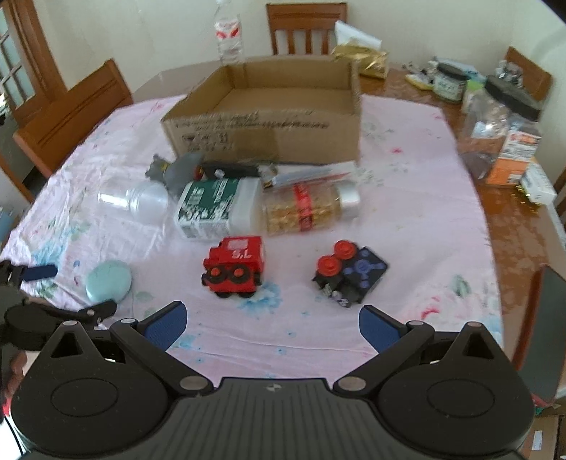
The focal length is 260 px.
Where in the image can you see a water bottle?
(229, 33)

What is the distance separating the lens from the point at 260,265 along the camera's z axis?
232mm

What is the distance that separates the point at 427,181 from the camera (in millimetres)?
305

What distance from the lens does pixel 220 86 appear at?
440mm

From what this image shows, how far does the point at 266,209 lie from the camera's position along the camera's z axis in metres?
0.24

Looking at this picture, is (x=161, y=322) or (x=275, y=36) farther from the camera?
(x=275, y=36)

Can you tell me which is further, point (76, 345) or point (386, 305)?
point (386, 305)

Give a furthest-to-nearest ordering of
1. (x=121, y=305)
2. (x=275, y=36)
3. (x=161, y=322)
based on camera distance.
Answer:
(x=275, y=36) > (x=121, y=305) > (x=161, y=322)

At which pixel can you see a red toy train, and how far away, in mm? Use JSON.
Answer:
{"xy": [234, 267], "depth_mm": 221}

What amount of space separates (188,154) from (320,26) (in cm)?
116.1

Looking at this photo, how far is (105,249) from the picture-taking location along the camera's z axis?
0.28m

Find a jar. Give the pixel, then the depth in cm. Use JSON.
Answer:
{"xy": [308, 209], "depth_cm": 24.1}

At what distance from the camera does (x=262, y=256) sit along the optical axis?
0.24 meters

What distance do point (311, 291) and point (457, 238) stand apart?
173 mm

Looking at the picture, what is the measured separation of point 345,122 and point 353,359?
23.3 cm

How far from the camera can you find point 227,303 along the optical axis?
0.755 ft

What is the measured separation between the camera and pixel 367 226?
0.27 meters

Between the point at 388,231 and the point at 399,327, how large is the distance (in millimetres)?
188

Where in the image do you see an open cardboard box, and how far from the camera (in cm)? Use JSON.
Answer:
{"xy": [268, 119], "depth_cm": 28.3}

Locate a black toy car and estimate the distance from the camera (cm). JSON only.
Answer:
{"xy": [349, 274], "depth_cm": 20.9}

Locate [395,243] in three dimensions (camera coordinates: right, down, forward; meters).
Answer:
(0.114, 0.013, 0.254)

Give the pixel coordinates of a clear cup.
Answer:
(137, 200)

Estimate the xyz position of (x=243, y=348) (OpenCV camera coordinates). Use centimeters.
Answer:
(-3.2, 9.7, 20.3)
